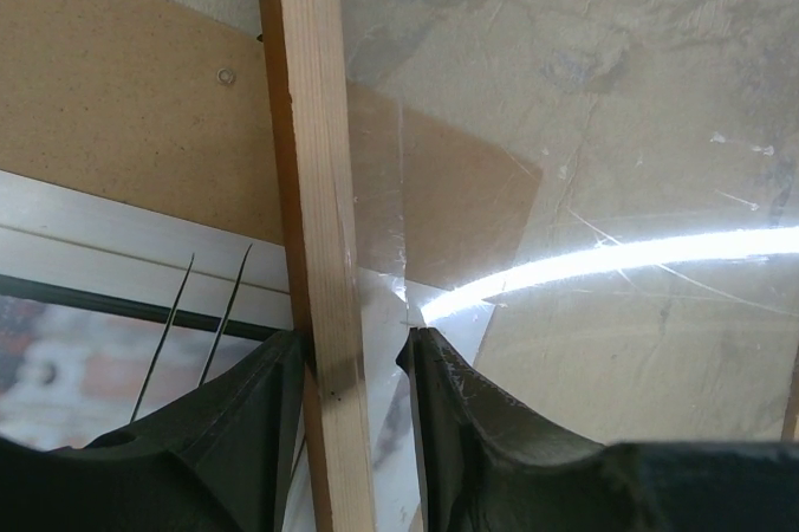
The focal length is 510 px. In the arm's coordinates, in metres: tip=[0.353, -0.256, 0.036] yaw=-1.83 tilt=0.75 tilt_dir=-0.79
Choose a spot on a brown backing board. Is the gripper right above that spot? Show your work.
Brown backing board: pixel (88, 106)
Spot straight below the gripper: (358, 339)
Offset right in the image: about -0.064 m
Offset up in the image: about 0.064 m
Image right, in the arm's axes = (cos(yaw), sin(yaw)) = (cos(-1.83), sin(-1.83)) = (-0.256, -0.967)
Image up, in the arm's axes = (-sin(yaw), cos(yaw)) = (0.967, -0.256)
Move = offset right * image right + offset up * image up = -0.064 * (-0.256, -0.967) + 0.064 * (0.967, -0.256) = (0.078, 0.046) m
Goal = tip + move = (0.353, -0.256) + (0.078, 0.046) = (0.431, -0.210) m
Distance to move = sqrt(0.078^2 + 0.046^2) = 0.091 m
Lined up (within 0.02 m)? 0.091 >= 0.02, so no
